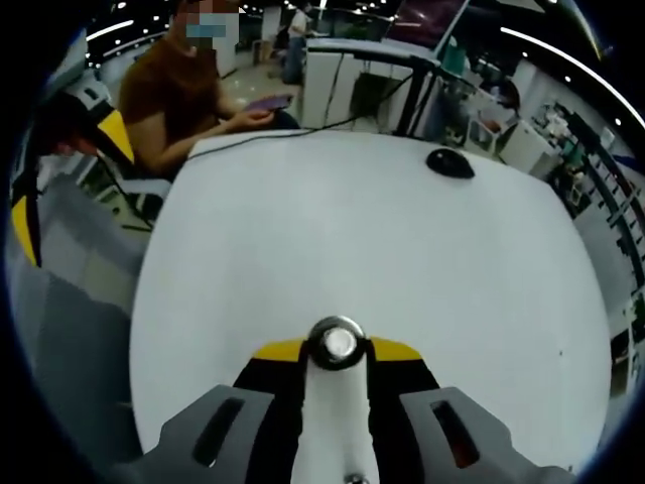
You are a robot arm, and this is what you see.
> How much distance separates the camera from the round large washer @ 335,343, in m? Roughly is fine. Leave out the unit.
0.12
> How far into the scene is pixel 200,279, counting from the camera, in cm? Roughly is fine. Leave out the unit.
19
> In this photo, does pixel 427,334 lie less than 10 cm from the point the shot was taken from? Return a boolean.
False
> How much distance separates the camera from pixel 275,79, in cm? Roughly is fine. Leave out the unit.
279
